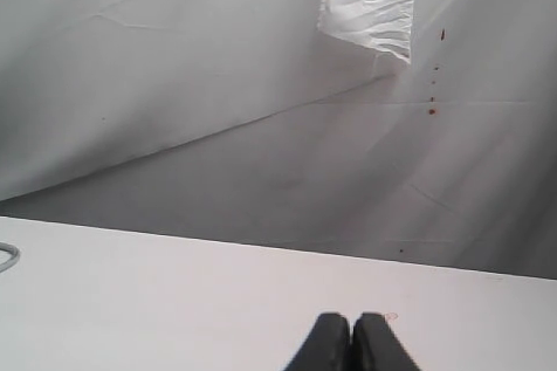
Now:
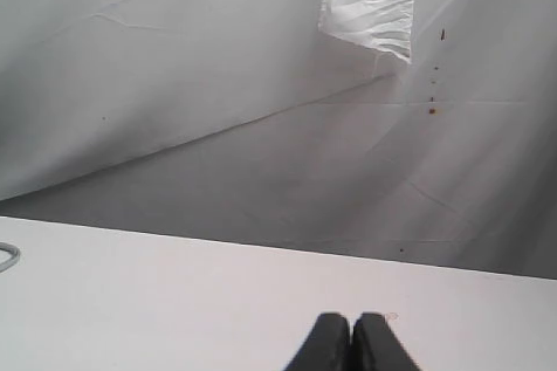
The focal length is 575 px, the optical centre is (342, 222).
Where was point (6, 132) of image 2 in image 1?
[6, 133]
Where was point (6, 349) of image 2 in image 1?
[5, 349]
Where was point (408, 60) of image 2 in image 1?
[408, 60]
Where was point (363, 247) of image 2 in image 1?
[363, 247]
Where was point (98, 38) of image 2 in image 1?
[98, 38]
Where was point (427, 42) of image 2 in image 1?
[427, 42]
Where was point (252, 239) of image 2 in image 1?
[251, 239]
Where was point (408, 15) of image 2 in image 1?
[408, 15]
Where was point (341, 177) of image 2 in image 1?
[340, 177]
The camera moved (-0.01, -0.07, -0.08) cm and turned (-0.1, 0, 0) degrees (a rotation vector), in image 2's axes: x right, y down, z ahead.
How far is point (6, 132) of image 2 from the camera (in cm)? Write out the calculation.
In image 1: (6, 133)
Lens distortion: small
With the camera's turn undone = (6, 133) rotated by (0.1, 0, 0) degrees = (6, 132)
Parallax in x = 6 − 6 = 0 px, too small to triangulate
Estimated depth ≈ 89.3 cm
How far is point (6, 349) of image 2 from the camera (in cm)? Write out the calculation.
In image 1: (5, 349)
Lens distortion: small
With the camera's turn undone = (5, 349) rotated by (0.1, 0, 0) degrees = (5, 348)
Parallax in x = 5 − 6 = -1 px, too small to triangulate
Estimated depth ≈ 47.2 cm
